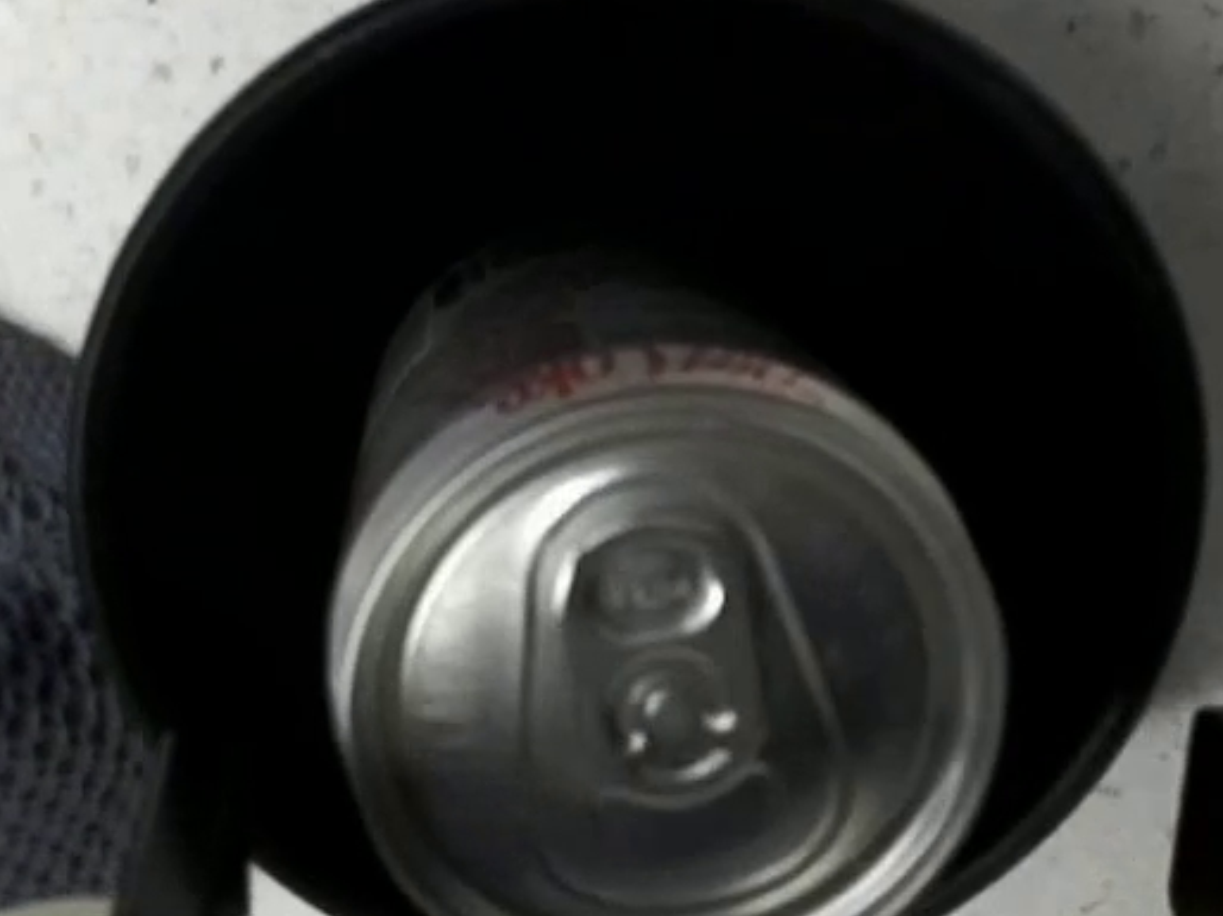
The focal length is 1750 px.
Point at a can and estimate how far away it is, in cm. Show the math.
Position in the image: (662, 600)
Endpoints: (339, 571), (1004, 701)
Apparent size = sqrt((1004 - 339)**2 + (701 - 571)**2) = 678 px
Physical size ~ 5.5 cm
Distance from the camera = focal length * physical size / apparent size = 1750 * 5.5 / 678 = 14.2 cm
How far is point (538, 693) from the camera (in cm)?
14.3
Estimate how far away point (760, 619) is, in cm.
13.9
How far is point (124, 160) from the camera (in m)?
0.232
